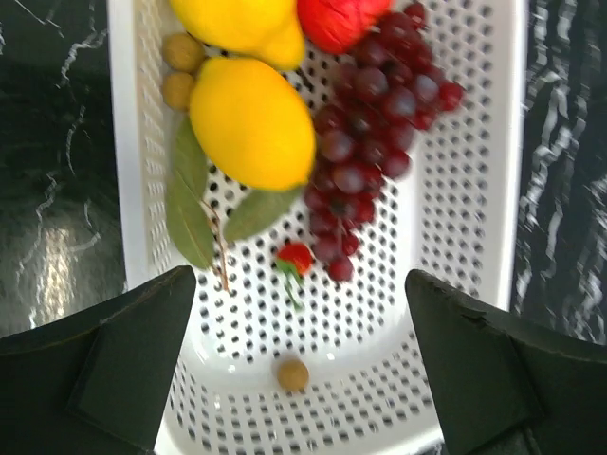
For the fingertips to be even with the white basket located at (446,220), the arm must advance 11 centimeters.
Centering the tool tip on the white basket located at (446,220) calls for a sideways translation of 11 centimeters to the right.
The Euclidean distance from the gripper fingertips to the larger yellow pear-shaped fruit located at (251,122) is 10 centimeters.
